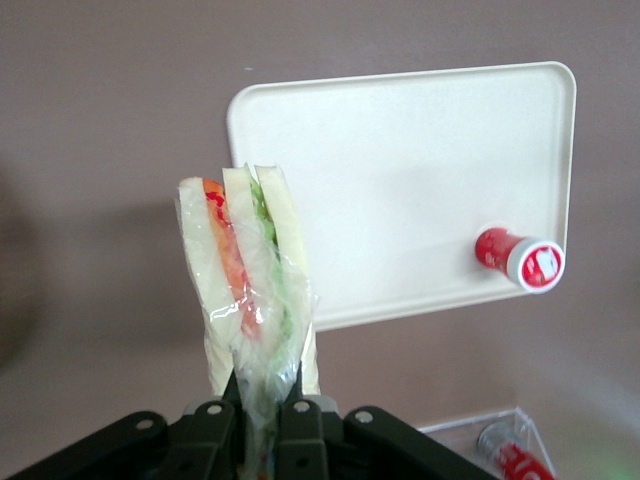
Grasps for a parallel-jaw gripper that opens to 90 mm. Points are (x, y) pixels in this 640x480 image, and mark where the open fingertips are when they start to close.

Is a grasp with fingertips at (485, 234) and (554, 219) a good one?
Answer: No

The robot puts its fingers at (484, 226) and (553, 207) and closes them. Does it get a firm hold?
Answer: No

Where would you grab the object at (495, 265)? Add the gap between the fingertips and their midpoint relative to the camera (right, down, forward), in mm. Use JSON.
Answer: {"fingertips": [[506, 291], [538, 227]], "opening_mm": 77, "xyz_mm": [217, 16, 419]}

